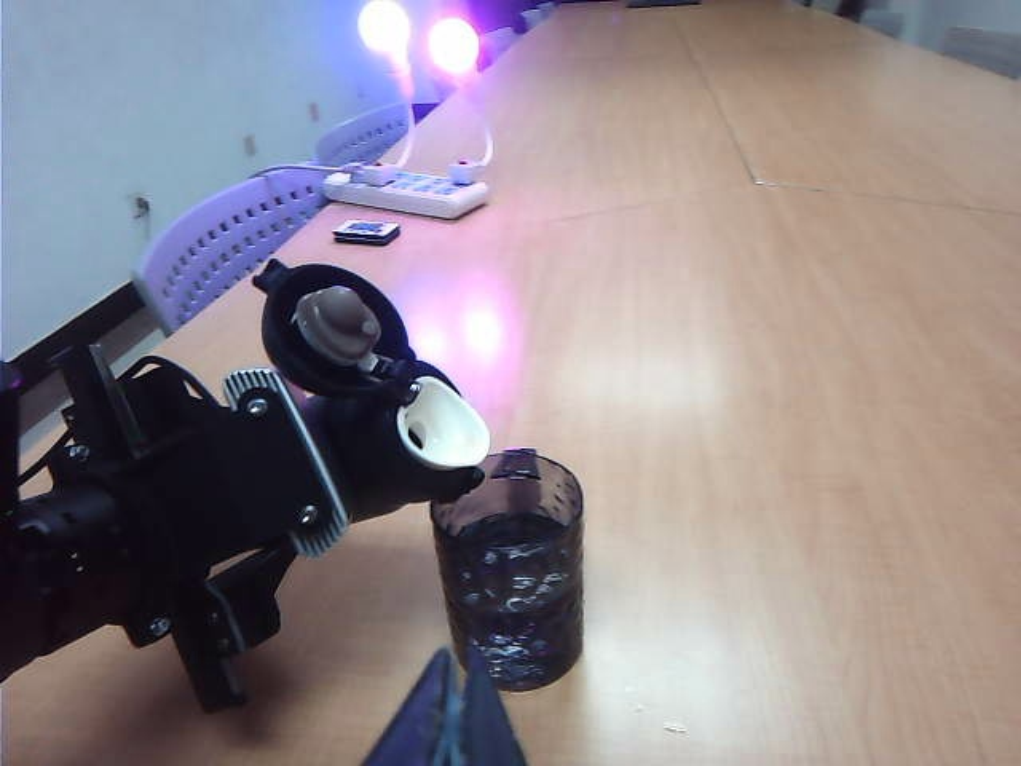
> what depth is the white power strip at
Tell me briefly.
It's 112.6 cm away.
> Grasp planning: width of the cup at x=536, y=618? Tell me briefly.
Probably around 7.0 cm.
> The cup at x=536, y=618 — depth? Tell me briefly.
I'd say 35.8 cm.
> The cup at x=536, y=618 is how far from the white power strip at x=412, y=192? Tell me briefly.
Approximately 88.8 cm.
